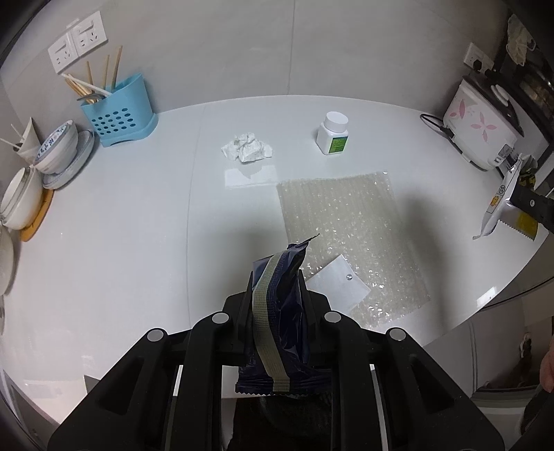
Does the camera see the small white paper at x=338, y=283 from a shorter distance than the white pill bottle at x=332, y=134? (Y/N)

Y

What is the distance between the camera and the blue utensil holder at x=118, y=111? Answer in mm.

291 millimeters

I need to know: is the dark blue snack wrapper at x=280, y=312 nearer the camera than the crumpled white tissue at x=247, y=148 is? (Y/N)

Y

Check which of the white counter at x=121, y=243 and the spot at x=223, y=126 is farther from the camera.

The spot at x=223, y=126

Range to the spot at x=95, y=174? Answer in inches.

12.7 inches

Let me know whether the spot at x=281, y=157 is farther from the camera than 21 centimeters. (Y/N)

Y

